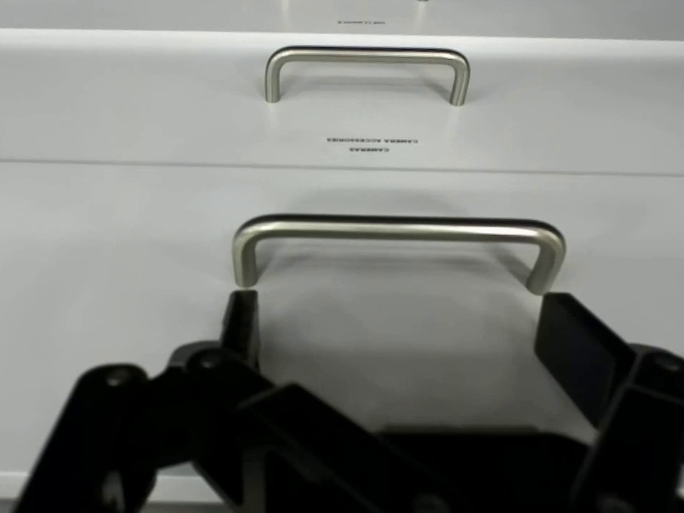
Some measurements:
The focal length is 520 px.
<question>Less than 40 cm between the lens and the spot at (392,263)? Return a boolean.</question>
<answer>True</answer>
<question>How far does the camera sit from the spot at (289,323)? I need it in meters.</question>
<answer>0.182 m</answer>
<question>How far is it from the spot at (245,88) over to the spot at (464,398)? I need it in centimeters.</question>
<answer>21.7 cm</answer>
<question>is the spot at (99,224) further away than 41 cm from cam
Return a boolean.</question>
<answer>False</answer>
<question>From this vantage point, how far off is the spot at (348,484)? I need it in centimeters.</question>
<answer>7.4 cm</answer>
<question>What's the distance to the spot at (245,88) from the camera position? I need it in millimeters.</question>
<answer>301 mm</answer>
